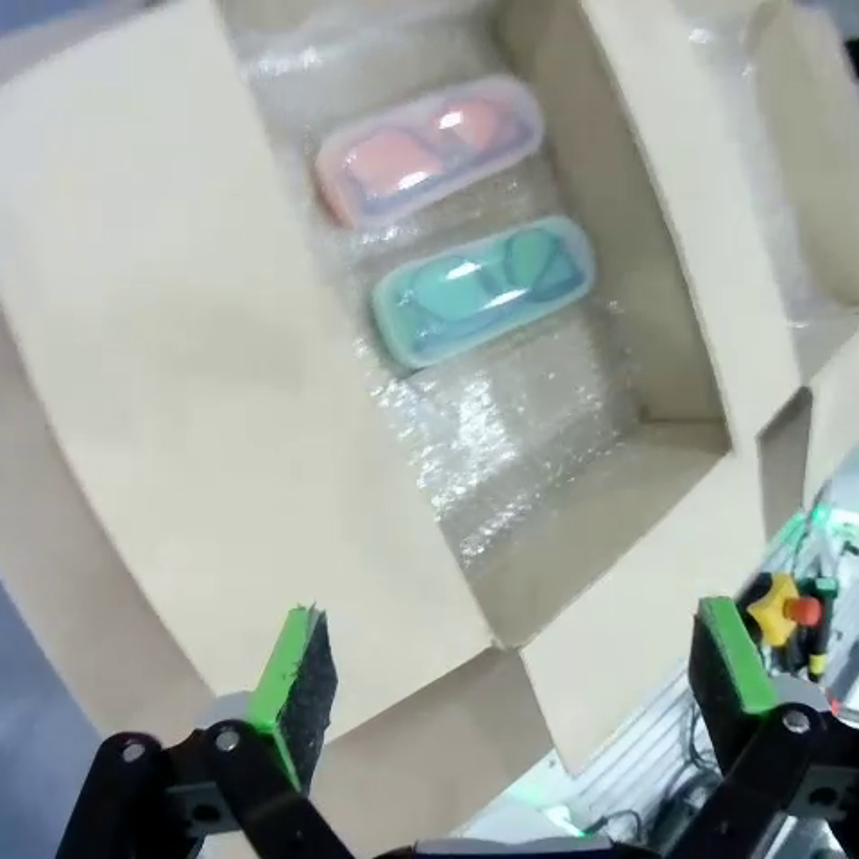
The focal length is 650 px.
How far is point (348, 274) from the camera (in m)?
0.37
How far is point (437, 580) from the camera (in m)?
0.30
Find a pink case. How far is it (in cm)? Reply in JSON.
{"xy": [432, 147], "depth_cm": 38.3}
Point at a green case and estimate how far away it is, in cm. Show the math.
Position in the image: (484, 290)
Edge pixels: (465, 244), (503, 335)
Size in the image = √((503 - 465)² + (335 - 244)²) = 99 px
Physical size ≈ 6.1 cm
Distance from the camera = focal length × physical size / size in the image = 650 × 6.1 / 99 = 40.1 cm
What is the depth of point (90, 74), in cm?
20.7
